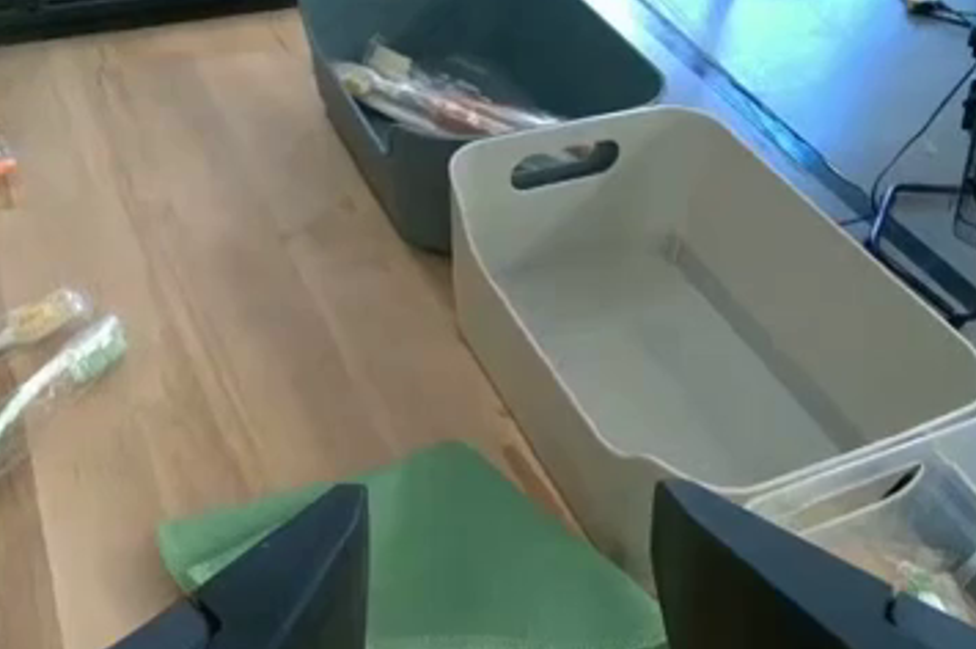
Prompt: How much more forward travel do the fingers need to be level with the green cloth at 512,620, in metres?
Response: 0.148 m

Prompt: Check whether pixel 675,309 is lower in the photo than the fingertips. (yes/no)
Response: no

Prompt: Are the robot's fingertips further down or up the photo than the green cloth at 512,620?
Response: up

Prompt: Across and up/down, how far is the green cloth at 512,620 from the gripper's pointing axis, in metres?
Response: right: 0.013 m, then down: 0.127 m

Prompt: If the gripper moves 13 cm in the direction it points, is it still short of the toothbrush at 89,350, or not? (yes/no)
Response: yes

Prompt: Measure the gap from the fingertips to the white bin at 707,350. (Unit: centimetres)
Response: 32.6 cm

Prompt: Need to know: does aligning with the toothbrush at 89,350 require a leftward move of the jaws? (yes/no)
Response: yes

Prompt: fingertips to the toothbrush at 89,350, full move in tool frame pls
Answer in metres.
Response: left: 0.161 m, then down: 0.073 m, then forward: 0.258 m

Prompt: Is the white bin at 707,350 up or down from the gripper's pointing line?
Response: down

